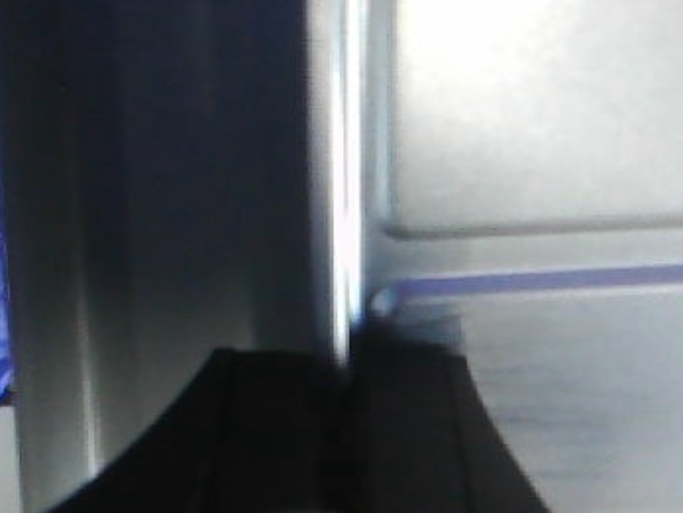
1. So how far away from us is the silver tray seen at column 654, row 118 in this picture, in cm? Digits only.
11.5
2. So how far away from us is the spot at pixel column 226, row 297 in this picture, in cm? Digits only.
14.1
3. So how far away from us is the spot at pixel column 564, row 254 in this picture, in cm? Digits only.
12.1
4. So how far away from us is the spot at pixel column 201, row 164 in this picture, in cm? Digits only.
13.6
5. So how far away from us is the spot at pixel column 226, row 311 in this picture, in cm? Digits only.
14.1
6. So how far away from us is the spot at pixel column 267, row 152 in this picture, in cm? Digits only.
13.5
